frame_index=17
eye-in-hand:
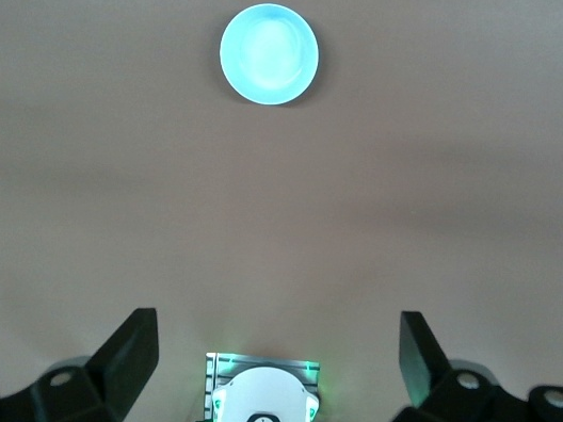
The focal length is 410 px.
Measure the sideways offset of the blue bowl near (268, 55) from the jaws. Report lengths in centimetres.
4.0 cm left

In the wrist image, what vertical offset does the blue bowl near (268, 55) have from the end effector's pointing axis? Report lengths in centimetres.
16.6 cm up

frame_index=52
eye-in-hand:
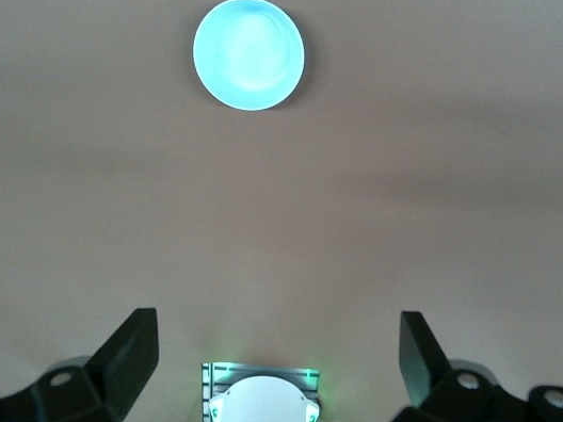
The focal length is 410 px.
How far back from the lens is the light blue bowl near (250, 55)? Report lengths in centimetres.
~48.5 cm

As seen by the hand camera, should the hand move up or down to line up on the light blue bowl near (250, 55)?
up

